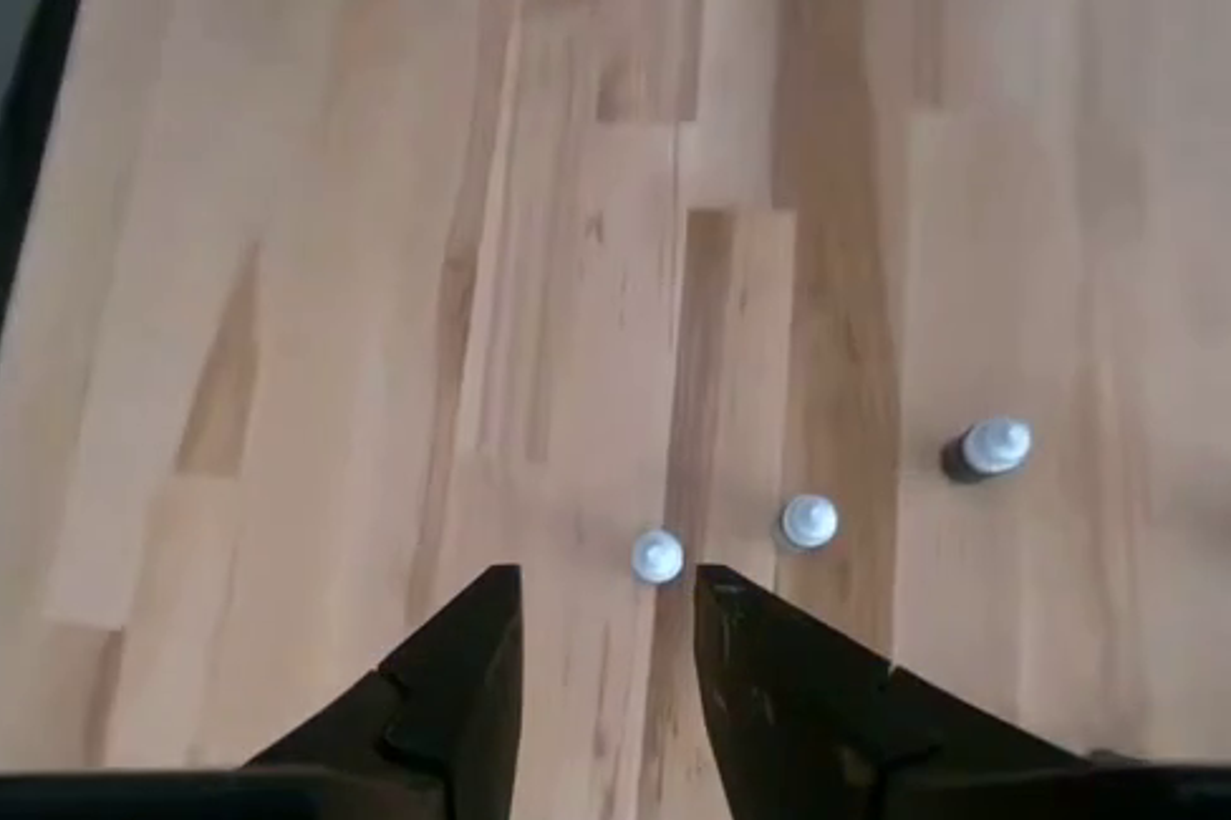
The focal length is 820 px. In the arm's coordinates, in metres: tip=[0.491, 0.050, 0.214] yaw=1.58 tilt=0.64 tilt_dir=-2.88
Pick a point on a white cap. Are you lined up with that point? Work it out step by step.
White cap: pixel (808, 515)
Going straight down, the gripper lands at: (667, 648)
Offset right in the image ≈ 0.050 m
Offset up in the image ≈ 0.043 m
Image right, in the arm's axes = (cos(yaw), sin(yaw)) = (cos(1.58), sin(1.58)) = (-0.009, 1.000)
Image up, in the arm's axes = (-sin(yaw), cos(yaw)) = (-1.000, -0.009)
Move = offset right × image right + offset up × image up = 0.050 × (-0.009, 1.000) + 0.043 × (-1.000, -0.009) = (-0.043, 0.050) m
Goal = tip + move = (0.491, 0.050) + (-0.043, 0.050) = (0.448, 0.100) m
Length of the move = √((-0.043)² + 0.050²) = 0.066 m
Lined up (within 0.02 m)? 0.066 ≥ 0.02, so no
